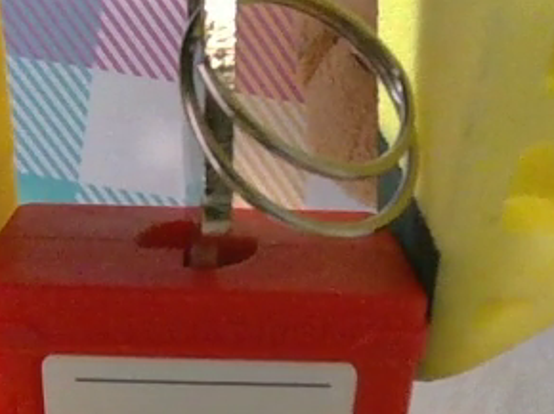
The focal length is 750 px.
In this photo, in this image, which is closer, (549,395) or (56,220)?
(56,220)

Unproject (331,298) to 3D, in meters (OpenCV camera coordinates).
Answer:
(0.004, 0.007, 0.062)

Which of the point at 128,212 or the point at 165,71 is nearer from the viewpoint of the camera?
the point at 128,212

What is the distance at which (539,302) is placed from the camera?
0.065m

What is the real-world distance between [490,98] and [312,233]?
0.028m

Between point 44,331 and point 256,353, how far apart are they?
0.017m

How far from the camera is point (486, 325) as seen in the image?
0.067 meters

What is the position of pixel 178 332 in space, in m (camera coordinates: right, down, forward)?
(-0.008, 0.010, 0.060)

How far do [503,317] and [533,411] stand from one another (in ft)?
1.074

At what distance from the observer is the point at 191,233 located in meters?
0.072

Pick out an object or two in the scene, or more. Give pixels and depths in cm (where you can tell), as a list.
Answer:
- silvery key (211, 50): 6.4 cm
- wire ring (340, 155)
- red padlock (197, 413): 6.3 cm

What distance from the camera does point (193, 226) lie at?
0.070 metres

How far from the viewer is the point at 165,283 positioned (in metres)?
0.061

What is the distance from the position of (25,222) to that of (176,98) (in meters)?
0.499

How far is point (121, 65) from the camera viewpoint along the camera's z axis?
1.808 ft

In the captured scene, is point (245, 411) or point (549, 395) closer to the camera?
point (245, 411)

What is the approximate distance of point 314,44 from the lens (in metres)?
0.491

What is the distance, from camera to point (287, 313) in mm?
61
